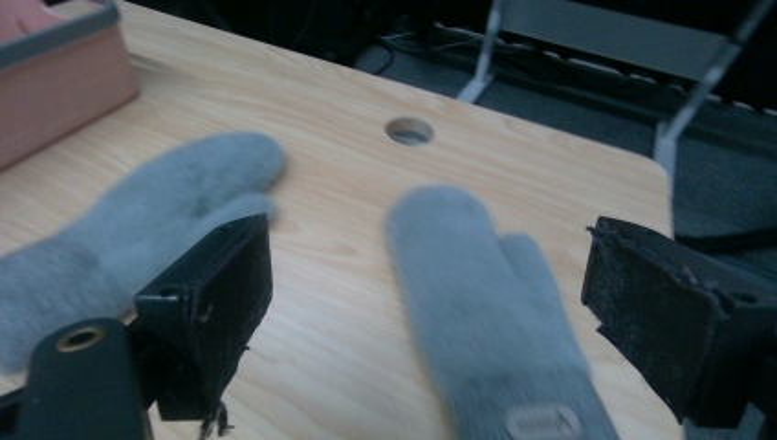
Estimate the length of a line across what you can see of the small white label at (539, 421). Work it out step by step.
Real size ≈ 3.6 cm
Opposite edges: (506, 421), (578, 421)
Size in pixels = 578 − 506 = 72 px
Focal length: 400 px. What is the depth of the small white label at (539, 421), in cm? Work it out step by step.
Depth = focal length × real size / size in pixels = 400 × 3.6 / 72 = 20.0 cm
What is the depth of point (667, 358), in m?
0.070
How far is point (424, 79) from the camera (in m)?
1.665
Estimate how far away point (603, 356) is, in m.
0.251
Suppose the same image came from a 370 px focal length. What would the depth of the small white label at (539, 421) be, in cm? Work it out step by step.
Depth = focal length × real size / size in pixels = 370 × 3.6 / 72 = 18.5 cm
